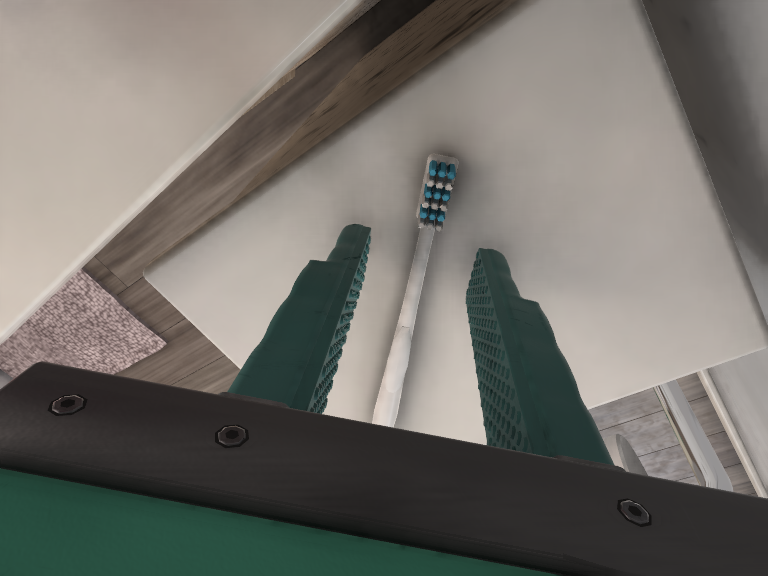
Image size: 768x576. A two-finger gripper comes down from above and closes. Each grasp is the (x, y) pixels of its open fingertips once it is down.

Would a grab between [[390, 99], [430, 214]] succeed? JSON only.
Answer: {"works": false, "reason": "finger_hits_object"}

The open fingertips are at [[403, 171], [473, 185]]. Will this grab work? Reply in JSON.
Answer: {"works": true}

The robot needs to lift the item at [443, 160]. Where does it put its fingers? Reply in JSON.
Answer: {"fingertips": [[394, 178], [478, 194]]}

